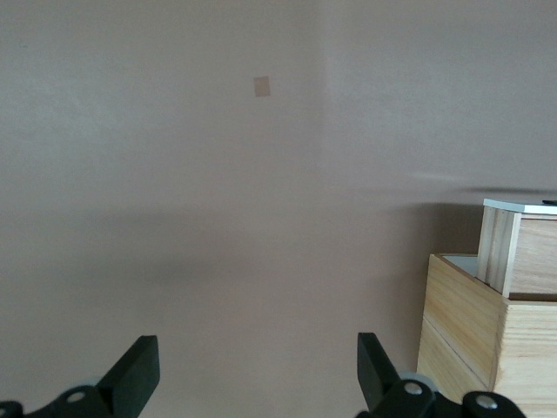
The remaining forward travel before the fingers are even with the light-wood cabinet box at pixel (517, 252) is 26.7 centimetres.
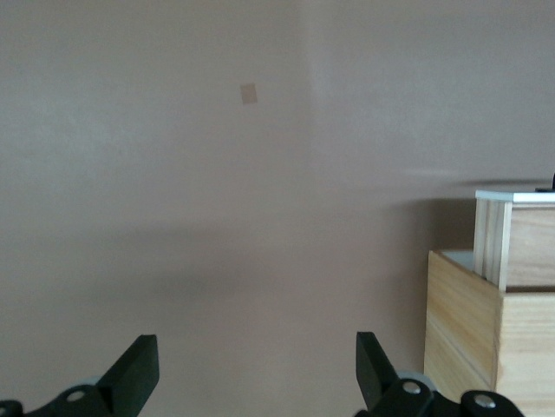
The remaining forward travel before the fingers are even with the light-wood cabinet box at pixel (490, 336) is 21.8 centimetres.
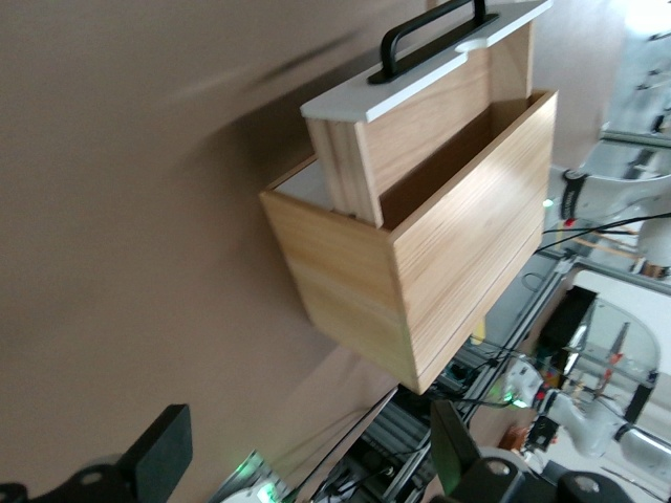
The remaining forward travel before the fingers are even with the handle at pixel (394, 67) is 19.5 centimetres.
